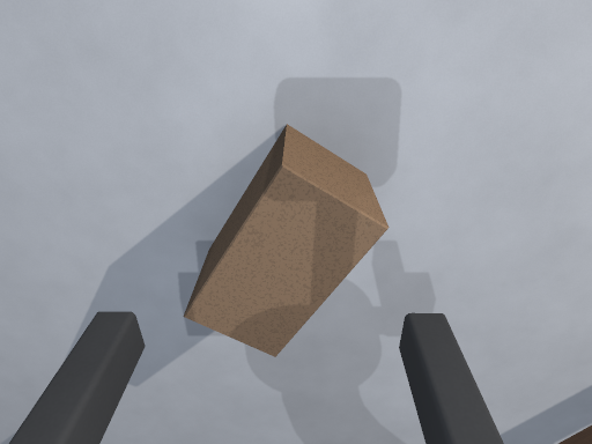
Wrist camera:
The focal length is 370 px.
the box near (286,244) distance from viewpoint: 0.169 meters
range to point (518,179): 0.222 meters
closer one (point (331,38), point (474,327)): Point (331,38)
